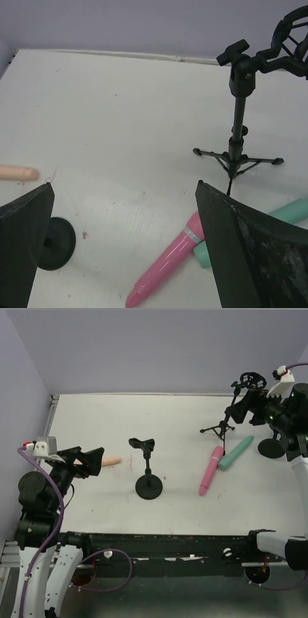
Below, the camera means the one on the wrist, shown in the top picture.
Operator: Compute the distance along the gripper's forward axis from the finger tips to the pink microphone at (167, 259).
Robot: 61 mm along the approach axis.
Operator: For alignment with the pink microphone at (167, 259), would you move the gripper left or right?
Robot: right
